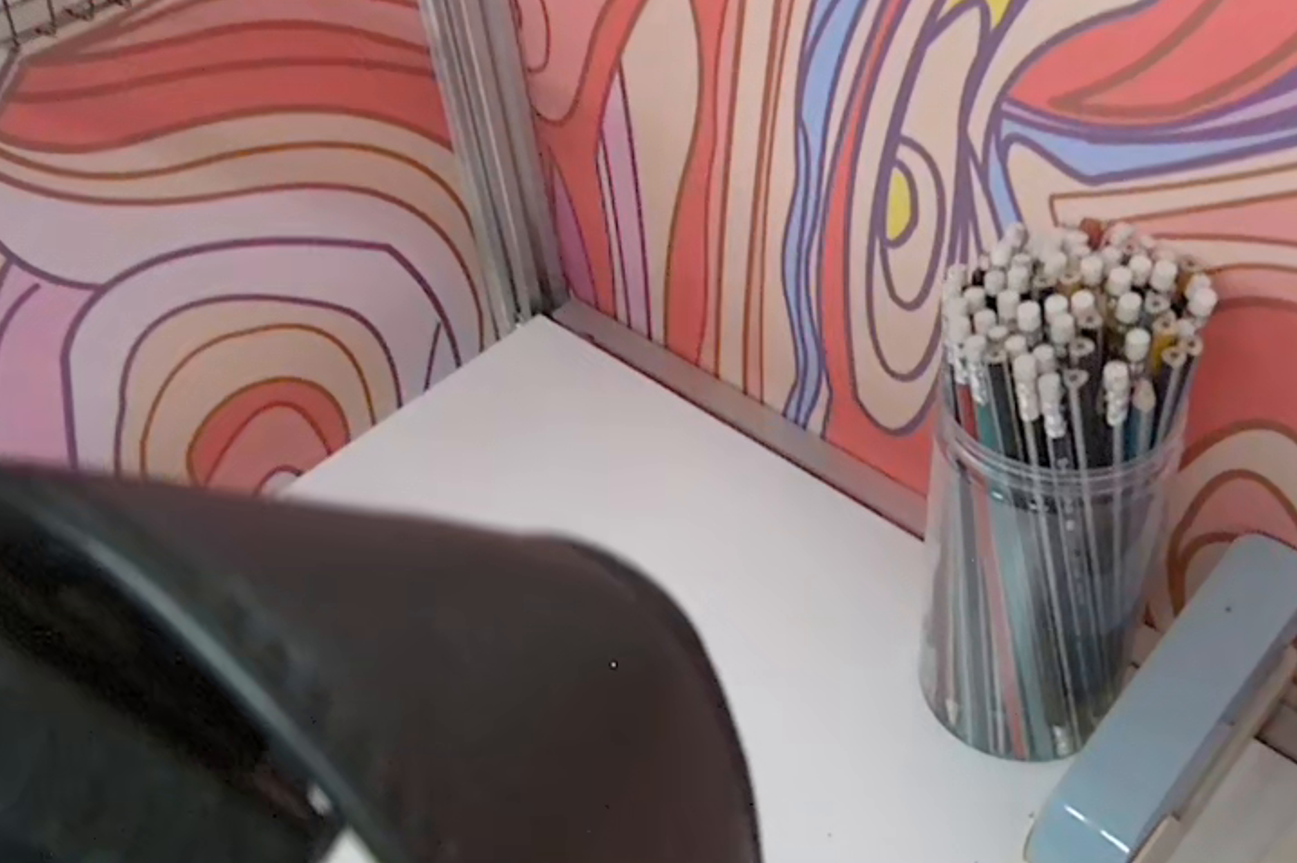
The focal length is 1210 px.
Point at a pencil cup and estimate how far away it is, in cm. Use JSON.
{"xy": [1041, 537], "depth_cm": 42.1}
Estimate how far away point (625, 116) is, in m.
0.642
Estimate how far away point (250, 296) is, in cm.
64.0
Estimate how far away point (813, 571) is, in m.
0.575
